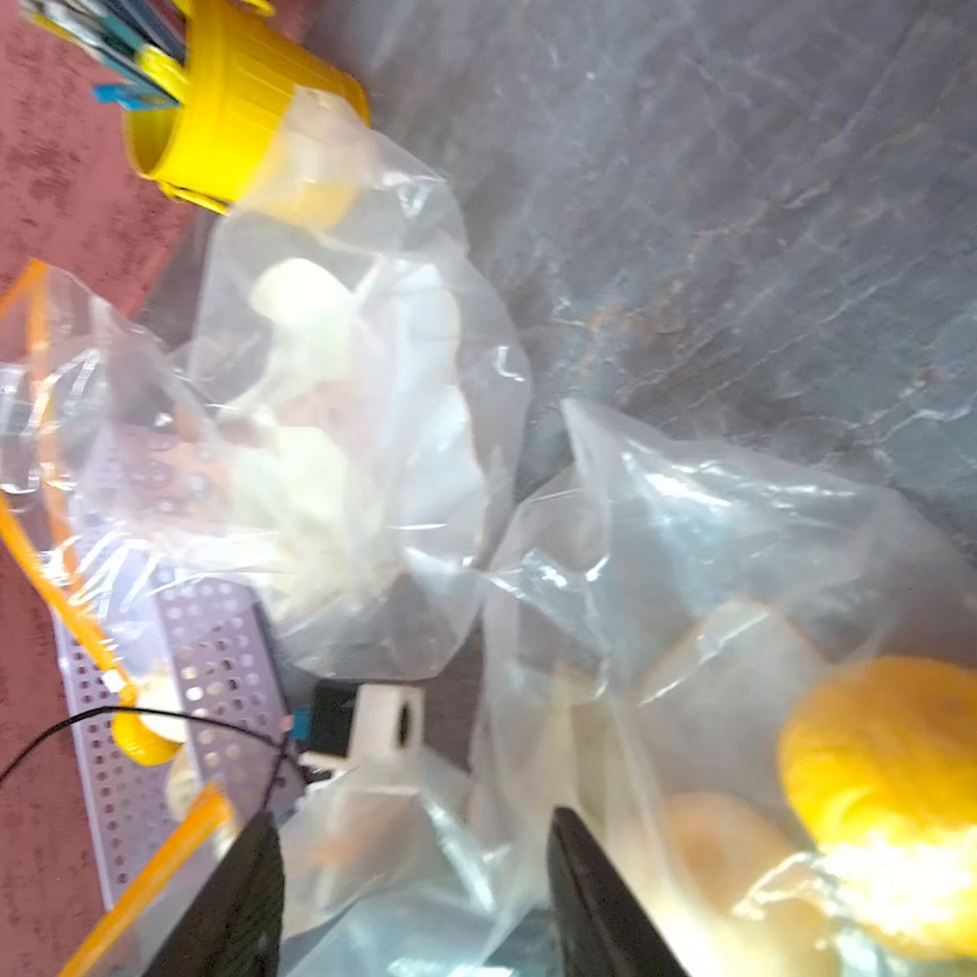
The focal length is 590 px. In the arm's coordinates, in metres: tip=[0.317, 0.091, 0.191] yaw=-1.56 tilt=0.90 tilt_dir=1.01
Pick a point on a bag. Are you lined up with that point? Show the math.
Bag: at (911, 857)
Where the gripper would land, going straight down: (769, 657)
Offset right in the picture ≈ 0.049 m
Offset up in the picture ≈ -0.025 m
Picture right, in the arm's axes = (cos(yaw), sin(yaw)) = (cos(-1.56), sin(-1.56)) = (0.011, -1.000)
Picture up, in the arm's axes = (-sin(yaw), cos(yaw)) = (1.000, 0.011)
Move = offset right × picture right + offset up × picture up = 0.049 × (0.011, -1.000) + (-0.025) × (1.000, 0.011) = (-0.024, -0.049) m
Goal = tip + move = (0.317, 0.091) + (-0.024, -0.049) = (0.293, 0.042) m
Distance to move = √((-0.024)² + (-0.049)²) = 0.055 m
Lined up (within 0.02 m)? 0.055 ≥ 0.02, so no
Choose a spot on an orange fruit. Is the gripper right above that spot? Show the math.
Orange fruit: at (975, 806)
Where the gripper would land, going straight down: (769, 657)
Offset right in the picture ≈ 0.060 m
Offset up in the picture ≈ -0.011 m
Picture right, in the arm's axes = (cos(yaw), sin(yaw)) = (cos(-1.56), sin(-1.56)) = (0.011, -1.000)
Picture up, in the arm's axes = (-sin(yaw), cos(yaw)) = (1.000, 0.011)
Move = offset right × picture right + offset up × picture up = 0.060 × (0.011, -1.000) + (-0.011) × (1.000, 0.011) = (-0.010, -0.060) m
Goal = tip + move = (0.317, 0.091) + (-0.010, -0.060) = (0.307, 0.031) m
Distance to move = √((-0.010)² + (-0.060)²) = 0.061 m
Lined up (within 0.02 m)? 0.061 ≥ 0.02, so no
